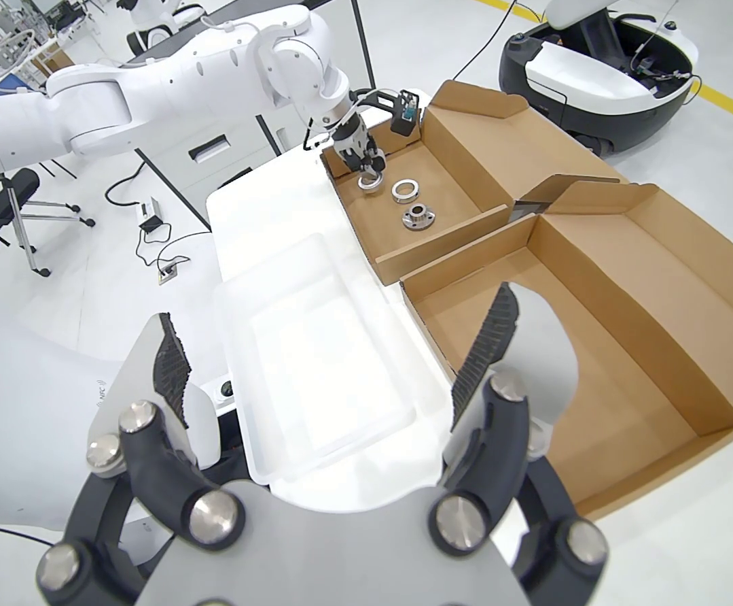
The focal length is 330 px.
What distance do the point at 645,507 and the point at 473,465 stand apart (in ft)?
1.394

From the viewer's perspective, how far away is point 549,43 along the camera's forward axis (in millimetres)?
1352

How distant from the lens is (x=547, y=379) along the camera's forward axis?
8.0 cm

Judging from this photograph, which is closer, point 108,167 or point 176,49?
point 176,49

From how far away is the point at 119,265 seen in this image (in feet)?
6.345

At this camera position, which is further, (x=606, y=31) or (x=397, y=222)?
(x=606, y=31)

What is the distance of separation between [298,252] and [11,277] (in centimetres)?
310.6

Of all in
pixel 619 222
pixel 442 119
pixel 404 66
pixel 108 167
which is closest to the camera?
pixel 619 222

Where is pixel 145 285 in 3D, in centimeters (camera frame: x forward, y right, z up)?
(178.1, -128.6, 10.0)

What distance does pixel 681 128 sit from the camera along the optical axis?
1.409 m

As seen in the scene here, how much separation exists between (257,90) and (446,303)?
405mm

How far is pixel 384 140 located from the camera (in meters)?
0.664

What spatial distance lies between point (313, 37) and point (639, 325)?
53.5 cm

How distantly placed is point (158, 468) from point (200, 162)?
117.3cm

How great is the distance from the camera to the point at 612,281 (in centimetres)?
39.3

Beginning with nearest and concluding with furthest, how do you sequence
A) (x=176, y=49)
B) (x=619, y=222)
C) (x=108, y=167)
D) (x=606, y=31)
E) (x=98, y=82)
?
(x=98, y=82), (x=619, y=222), (x=176, y=49), (x=606, y=31), (x=108, y=167)

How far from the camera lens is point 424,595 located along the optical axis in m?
0.050

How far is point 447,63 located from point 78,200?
3.064m

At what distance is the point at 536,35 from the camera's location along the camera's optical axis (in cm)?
141.6

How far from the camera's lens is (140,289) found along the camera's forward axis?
1.776m

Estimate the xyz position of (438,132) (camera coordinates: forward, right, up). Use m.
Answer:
(0.623, 0.135, 0.328)

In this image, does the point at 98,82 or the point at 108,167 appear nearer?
the point at 98,82

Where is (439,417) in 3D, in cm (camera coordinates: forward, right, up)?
(42.6, 9.0, -14.8)
